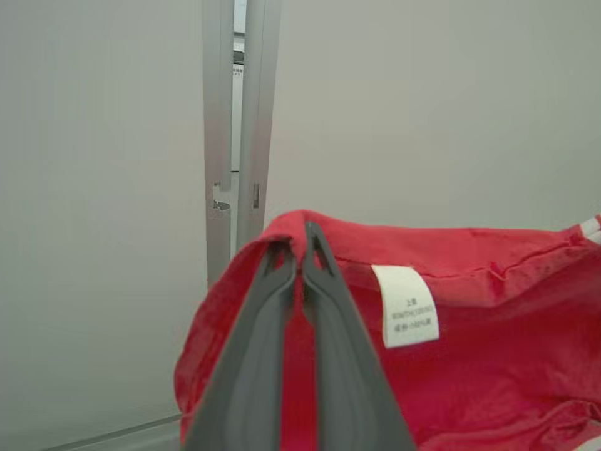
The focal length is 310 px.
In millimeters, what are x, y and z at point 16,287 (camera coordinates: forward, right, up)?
(346, -344, -76)

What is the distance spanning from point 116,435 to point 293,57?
24.82 inches

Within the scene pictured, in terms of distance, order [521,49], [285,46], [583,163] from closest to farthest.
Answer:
[285,46] → [521,49] → [583,163]

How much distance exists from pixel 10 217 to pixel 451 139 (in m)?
0.581

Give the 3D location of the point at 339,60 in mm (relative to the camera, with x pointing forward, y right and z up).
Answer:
(357, 47, 198)

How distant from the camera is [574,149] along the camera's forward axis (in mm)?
570

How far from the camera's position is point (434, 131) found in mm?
445

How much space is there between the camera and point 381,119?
40.9 cm

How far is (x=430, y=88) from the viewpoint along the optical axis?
0.413m

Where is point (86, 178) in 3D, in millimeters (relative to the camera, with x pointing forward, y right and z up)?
(320, -236, 52)

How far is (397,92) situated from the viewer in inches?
15.71

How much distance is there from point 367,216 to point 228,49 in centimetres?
29.5

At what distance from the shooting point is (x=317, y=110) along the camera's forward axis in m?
0.374

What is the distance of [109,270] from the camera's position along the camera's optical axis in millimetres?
375

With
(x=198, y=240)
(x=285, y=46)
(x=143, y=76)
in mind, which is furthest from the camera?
(x=198, y=240)

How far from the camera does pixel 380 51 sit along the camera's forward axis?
368 millimetres

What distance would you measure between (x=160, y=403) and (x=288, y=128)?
486mm

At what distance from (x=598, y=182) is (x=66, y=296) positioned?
99.3cm

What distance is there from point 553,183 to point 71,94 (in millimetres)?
786

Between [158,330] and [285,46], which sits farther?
[158,330]

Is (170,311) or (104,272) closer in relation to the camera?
(104,272)

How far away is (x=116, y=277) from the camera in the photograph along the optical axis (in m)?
0.381
